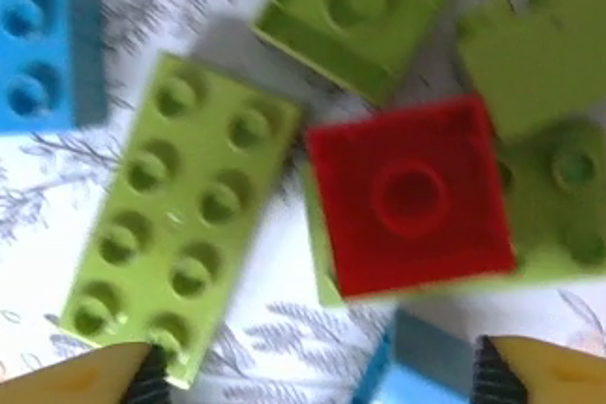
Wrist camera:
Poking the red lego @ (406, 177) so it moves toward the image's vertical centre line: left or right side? Right
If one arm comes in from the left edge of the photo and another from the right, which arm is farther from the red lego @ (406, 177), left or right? Left
